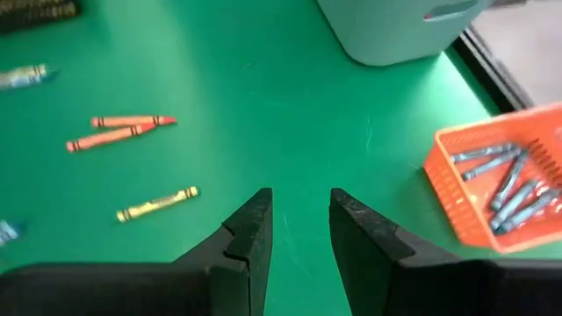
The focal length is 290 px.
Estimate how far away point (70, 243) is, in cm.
26.5
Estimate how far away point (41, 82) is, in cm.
34.4
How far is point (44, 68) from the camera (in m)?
0.35
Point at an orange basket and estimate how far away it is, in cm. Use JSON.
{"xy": [529, 127], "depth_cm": 30.0}
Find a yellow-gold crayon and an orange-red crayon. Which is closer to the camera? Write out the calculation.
Yellow-gold crayon: pixel (133, 211), depth ≈ 27.8 cm
Orange-red crayon: pixel (89, 141), depth ≈ 30.9 cm
Compare the depths: 27.8 < 30.9
Closer to the camera: yellow-gold crayon
